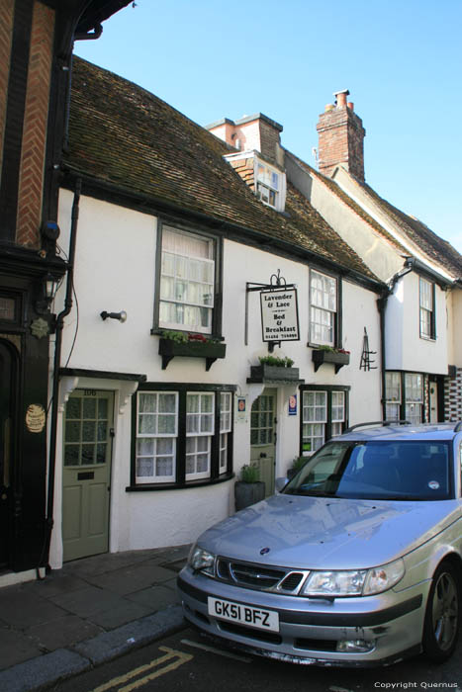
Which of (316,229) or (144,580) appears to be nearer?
(144,580)

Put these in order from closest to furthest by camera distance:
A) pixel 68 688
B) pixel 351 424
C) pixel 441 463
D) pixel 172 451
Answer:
1. pixel 68 688
2. pixel 441 463
3. pixel 172 451
4. pixel 351 424

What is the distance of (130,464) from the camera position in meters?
7.70

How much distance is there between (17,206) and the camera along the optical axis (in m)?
6.38

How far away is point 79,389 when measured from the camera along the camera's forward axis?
7.26m

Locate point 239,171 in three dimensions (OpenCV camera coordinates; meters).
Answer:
(0.21, -4.10, 12.59)

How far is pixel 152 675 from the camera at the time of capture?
13.8 feet

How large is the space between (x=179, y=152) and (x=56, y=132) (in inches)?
169

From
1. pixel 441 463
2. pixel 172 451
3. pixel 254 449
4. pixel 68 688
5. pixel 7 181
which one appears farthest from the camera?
pixel 254 449

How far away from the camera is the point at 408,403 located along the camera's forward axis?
15.1m

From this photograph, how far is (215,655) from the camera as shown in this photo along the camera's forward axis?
445 cm

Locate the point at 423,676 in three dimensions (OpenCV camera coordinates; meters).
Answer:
(1.44, 2.47, 4.00)

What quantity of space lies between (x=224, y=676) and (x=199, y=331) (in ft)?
18.3

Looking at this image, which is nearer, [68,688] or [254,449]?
[68,688]

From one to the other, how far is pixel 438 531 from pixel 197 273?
19.1 ft

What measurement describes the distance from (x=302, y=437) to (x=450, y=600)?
22.5ft

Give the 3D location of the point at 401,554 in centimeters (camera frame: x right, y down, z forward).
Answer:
(123, 150, 388)

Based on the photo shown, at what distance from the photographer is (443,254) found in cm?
1891

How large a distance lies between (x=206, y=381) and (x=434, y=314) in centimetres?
956

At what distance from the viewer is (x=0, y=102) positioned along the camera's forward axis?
6.30 metres

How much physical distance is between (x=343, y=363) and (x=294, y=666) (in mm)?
8208

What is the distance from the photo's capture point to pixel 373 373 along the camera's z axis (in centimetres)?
1367

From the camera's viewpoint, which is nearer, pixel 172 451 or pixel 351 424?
pixel 172 451
